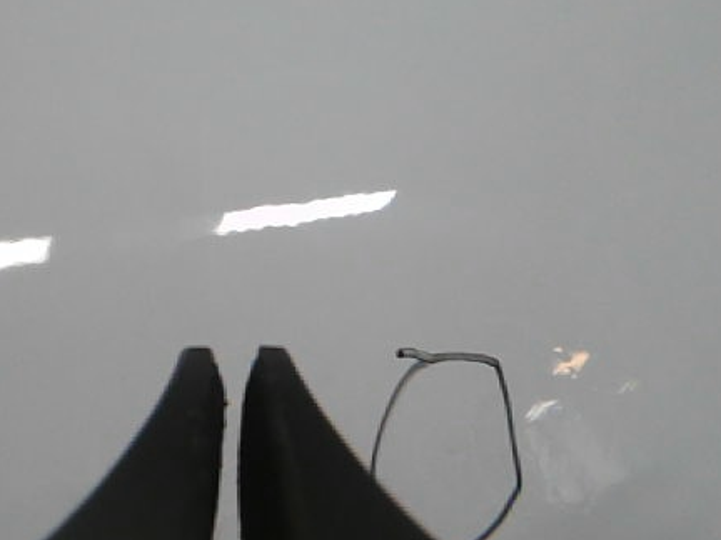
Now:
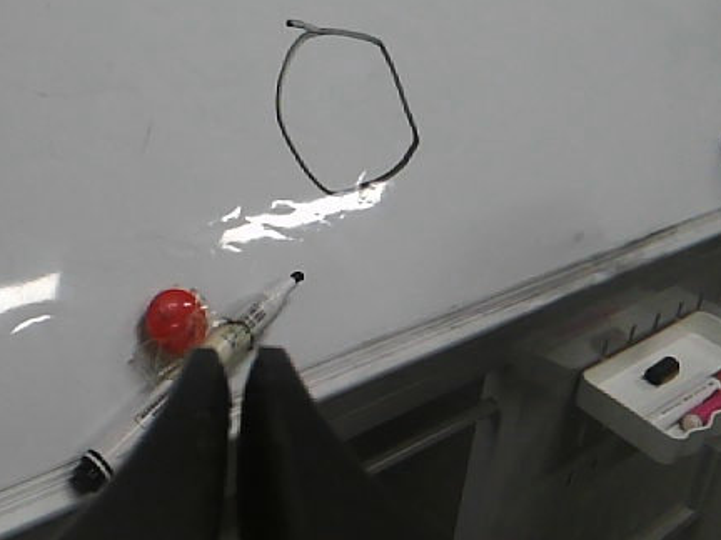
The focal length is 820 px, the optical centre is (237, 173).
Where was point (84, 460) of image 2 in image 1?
out of view
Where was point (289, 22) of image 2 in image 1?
[401, 352]
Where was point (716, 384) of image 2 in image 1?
out of view
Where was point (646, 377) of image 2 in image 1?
out of view
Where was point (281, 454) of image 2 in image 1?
on the gripper
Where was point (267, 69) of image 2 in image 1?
[367, 417]
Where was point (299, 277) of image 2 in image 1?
out of view
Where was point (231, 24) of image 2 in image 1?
[334, 363]
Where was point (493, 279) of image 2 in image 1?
out of view
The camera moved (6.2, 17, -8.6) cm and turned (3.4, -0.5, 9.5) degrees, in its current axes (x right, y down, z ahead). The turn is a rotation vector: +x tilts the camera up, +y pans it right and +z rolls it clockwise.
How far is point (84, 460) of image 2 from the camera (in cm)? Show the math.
Same point in image 1: out of view, so can't triangulate
Depth by eye ≈ 32.5 cm
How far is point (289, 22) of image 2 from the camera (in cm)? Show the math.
Same point in image 1: (401, 352)
Lens distortion: small
With the camera's turn undone = (401, 352) rotated by (-3.4, 0.5, -9.5) degrees = (443, 373)
Disparity in y = 373 - 22 = 351 px
Pixels from centre = 373 - 173 = 200 px
Depth = (focal length * move down - pixels from centre * move ahead) / disparity = (820 * 17 - 200 * (-8.6)) / 351 = (13940 - (-1720)) / 351 = 15660 / 351 = 44.6 cm
